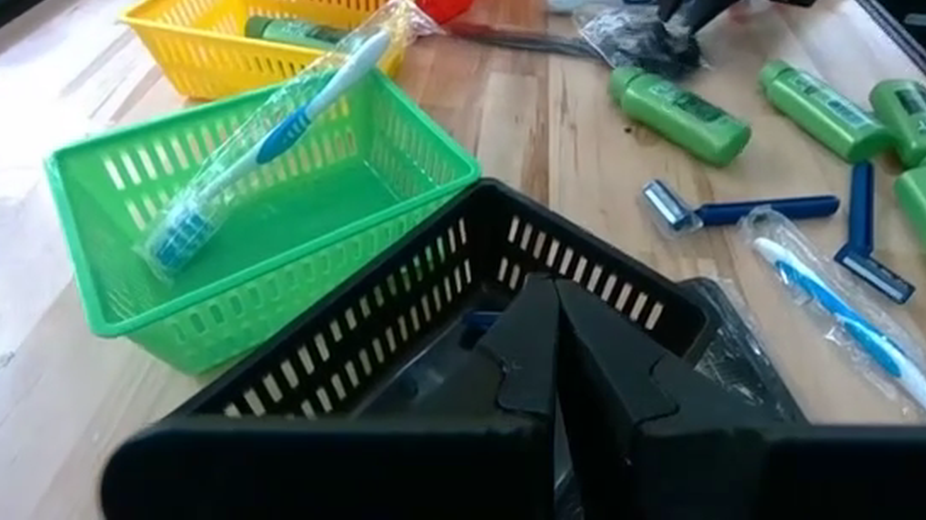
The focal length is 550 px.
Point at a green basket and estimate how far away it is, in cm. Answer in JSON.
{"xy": [374, 169], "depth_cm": 32.0}
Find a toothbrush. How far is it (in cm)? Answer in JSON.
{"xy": [179, 238], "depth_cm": 25.6}
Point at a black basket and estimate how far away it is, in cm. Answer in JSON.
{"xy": [451, 272], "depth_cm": 24.7}
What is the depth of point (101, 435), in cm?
20.9
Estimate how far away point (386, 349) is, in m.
0.231
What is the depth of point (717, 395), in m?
0.062
